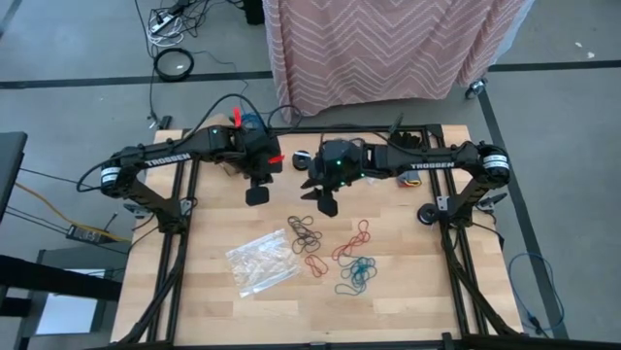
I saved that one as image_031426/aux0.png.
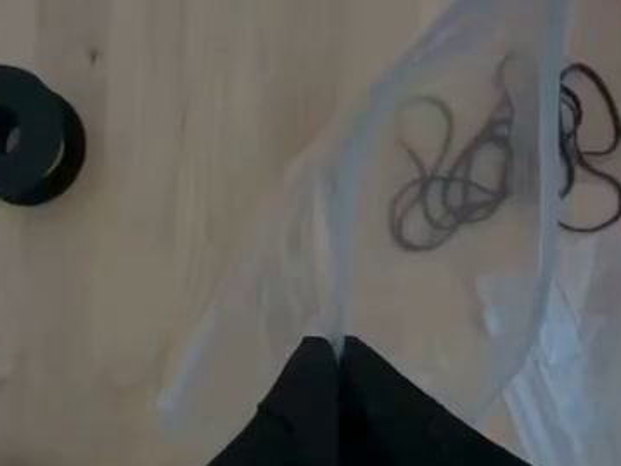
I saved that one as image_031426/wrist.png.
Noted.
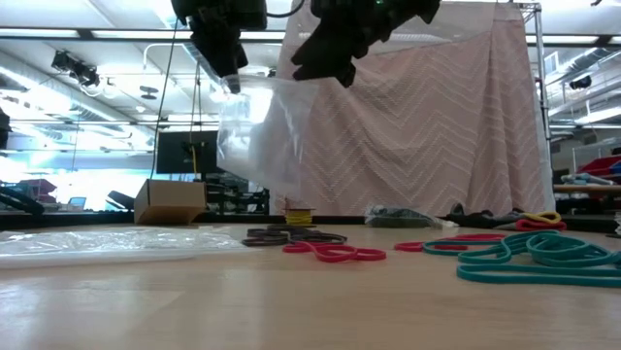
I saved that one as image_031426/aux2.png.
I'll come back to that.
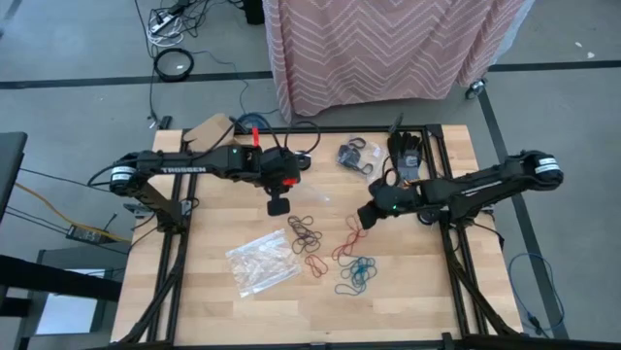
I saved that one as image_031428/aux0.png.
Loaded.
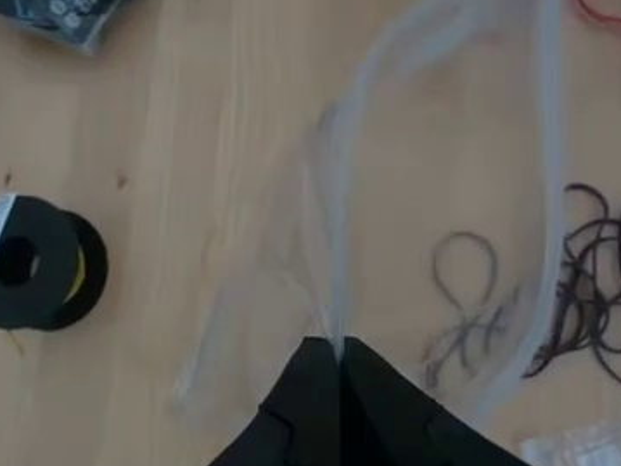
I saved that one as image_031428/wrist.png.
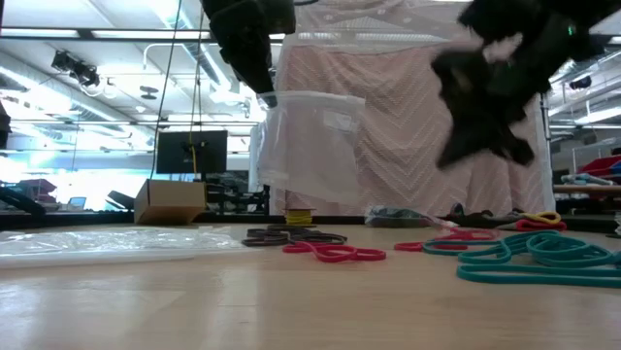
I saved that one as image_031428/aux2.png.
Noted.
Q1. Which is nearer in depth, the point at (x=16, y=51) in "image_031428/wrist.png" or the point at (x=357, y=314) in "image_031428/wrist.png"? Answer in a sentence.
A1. Depth-wise, of the point at (x=16, y=51) in "image_031428/wrist.png" and the point at (x=357, y=314) in "image_031428/wrist.png", the nearer is the point at (x=357, y=314) in "image_031428/wrist.png".

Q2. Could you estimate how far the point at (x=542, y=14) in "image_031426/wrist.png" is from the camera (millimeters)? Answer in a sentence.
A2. The estimated depth of the point at (x=542, y=14) in "image_031426/wrist.png" from the camera is 322 millimeters.

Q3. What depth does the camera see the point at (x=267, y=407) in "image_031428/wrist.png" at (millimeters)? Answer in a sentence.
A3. From where the picture was taken, the point at (x=267, y=407) in "image_031428/wrist.png" is about 73 millimeters away.

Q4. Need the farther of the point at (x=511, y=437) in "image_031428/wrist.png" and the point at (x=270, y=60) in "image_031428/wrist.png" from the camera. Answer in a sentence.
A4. Of the point at (x=511, y=437) in "image_031428/wrist.png" and the point at (x=270, y=60) in "image_031428/wrist.png", the more distant from the viewpoint is the point at (x=270, y=60) in "image_031428/wrist.png".

